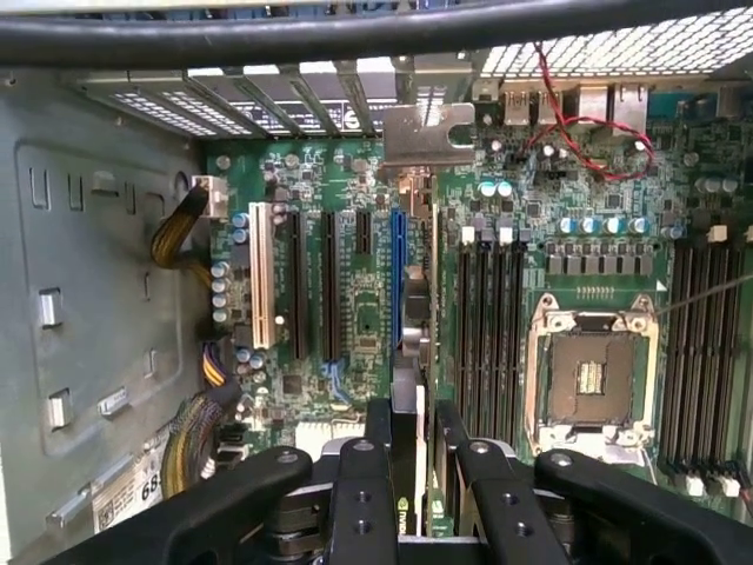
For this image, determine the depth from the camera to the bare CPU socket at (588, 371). 27.5 centimetres
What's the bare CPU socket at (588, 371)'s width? 4.9 centimetres
